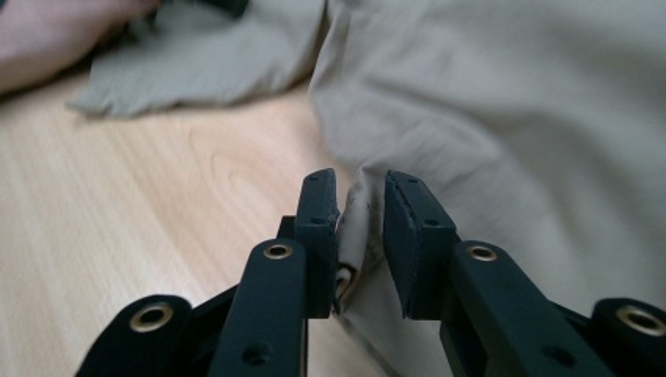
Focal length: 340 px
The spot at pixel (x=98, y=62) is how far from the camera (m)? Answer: around 0.281 metres
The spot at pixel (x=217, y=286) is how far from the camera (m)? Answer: around 0.164 metres
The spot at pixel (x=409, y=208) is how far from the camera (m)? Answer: around 0.087 metres
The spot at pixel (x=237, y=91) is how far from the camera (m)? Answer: around 0.239 metres
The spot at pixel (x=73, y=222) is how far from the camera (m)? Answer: around 0.197 metres
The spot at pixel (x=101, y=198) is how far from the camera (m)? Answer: around 0.205 metres
